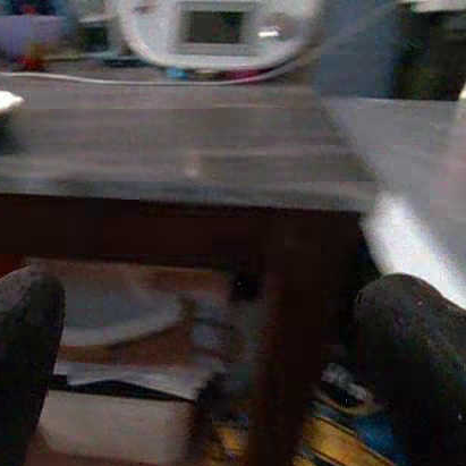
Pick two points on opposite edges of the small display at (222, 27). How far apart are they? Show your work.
Real size ≈ 7.9 cm
Edge pixels: (186, 27), (243, 27)
Apparent size = 243 - 186 = 57 px
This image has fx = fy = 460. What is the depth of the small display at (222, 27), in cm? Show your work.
Depth = focal length * real size / apparent size = 460 * 7.9 / 57 = 63.8 cm
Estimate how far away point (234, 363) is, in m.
0.800
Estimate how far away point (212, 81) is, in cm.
63.1
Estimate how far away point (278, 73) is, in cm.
63.0
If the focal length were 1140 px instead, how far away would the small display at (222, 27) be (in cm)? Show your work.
Depth = focal length * real size / apparent size = 1140 * 7.9 / 57 = 158.0 cm
